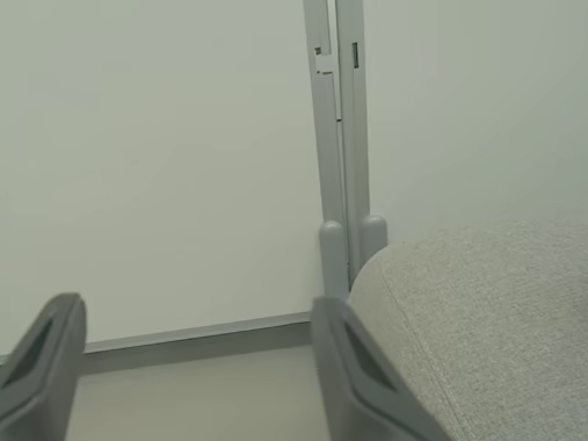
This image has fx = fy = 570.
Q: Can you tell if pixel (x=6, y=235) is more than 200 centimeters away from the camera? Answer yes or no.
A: no
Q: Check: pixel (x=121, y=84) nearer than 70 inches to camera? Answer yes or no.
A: yes
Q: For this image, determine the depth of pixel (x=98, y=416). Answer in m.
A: about 0.889 meters
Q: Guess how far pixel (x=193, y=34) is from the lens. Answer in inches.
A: about 32.1 inches
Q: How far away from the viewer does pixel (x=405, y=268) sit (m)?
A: about 0.552 meters
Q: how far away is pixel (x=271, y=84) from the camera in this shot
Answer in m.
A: about 0.856 meters
